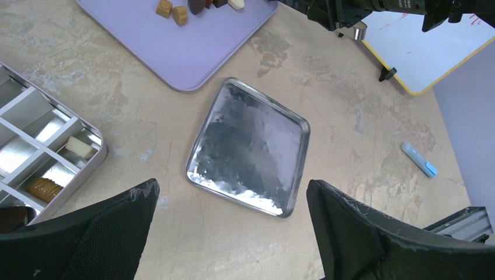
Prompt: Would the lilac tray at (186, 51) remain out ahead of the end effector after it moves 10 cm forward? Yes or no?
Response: Yes.

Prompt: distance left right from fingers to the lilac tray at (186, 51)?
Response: Just about 96 mm left.

